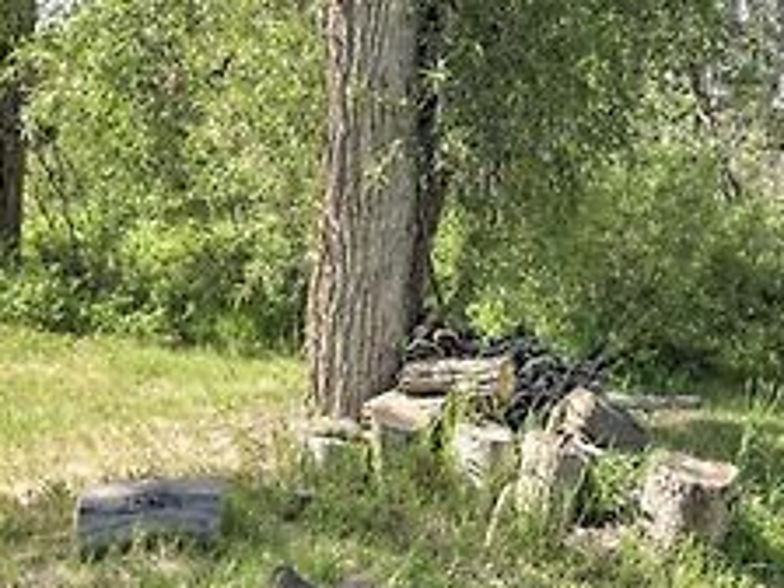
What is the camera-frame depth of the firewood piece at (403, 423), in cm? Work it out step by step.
Edges: (362, 414), (442, 414)
Real size parallel to the image plane ≈ 34.6 cm
Size in the image = 442 − 362 = 80 px
Focal length ≈ 1170 px
Distance from the camera = focal length × real size / size in the image = 1170 × 34.6 / 80 = 506.0 cm
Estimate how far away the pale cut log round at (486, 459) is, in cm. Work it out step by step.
Edges: (446, 454), (517, 454)
Real size parallel to the image plane ≈ 28.7 cm
Size in the image = 517 − 446 = 71 px
Distance from the camera = focal length × real size / size in the image = 1170 × 28.7 / 71 = 472.9 cm
